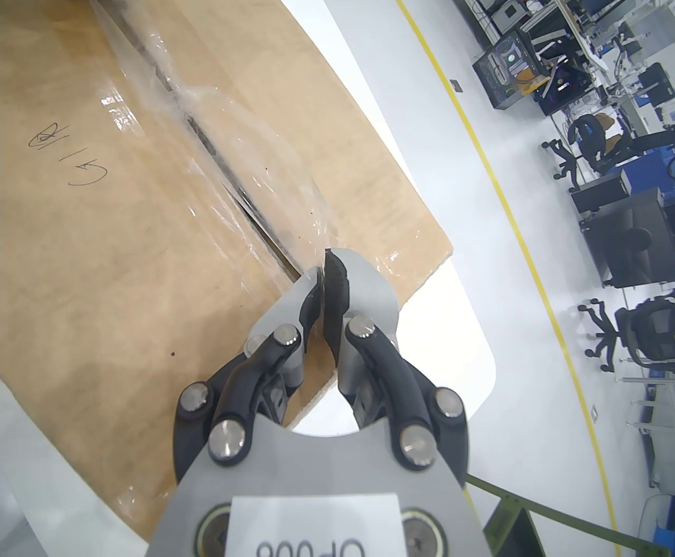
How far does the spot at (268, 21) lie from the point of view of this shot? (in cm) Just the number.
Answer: 17.3
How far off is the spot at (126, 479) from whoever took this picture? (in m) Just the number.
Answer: 0.092
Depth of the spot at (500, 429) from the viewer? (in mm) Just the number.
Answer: 1533
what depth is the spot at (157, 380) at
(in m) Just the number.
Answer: 0.105
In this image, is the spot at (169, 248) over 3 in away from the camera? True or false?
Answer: true
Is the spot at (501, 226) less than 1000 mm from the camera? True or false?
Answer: false
